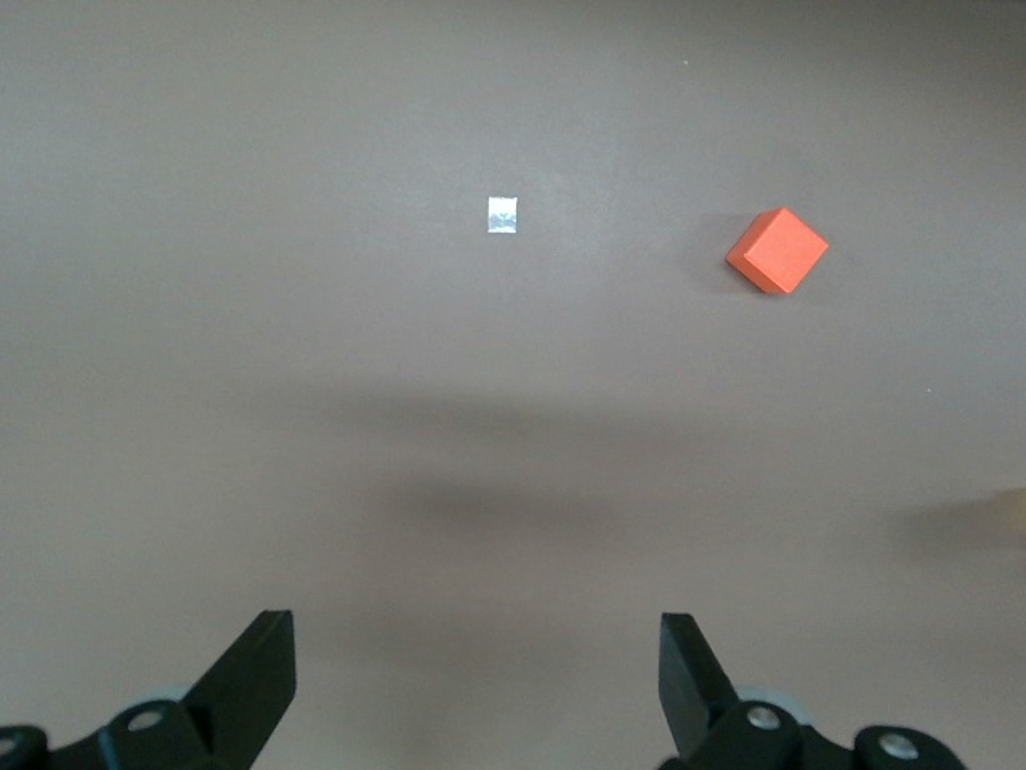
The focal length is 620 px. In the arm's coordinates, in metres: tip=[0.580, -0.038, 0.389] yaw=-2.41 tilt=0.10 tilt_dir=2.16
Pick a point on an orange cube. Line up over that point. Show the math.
Orange cube: at (778, 249)
Spot straight below the gripper: (513, 377)
Error right in the image ≈ 0.213 m
Error up in the image ≈ 0.107 m
Image right, in the arm's axes = (cos(yaw), sin(yaw)) = (cos(-2.41), sin(-2.41)) = (-0.744, -0.668)
Image up, in the arm's axes = (-sin(yaw), cos(yaw)) = (0.668, -0.744)
Move = error right · image right + error up · image up = 0.213 · (-0.744, -0.668) + 0.107 · (0.668, -0.744) = (-0.087, -0.222) m
Target = tip + move = (0.580, -0.038) + (-0.087, -0.222) = (0.493, -0.260) m
Distance to move = √((-0.087)² + (-0.222)²) = 0.238 m
Lined up before moving (within 0.02 m)? 0.238 ≥ 0.02, so no
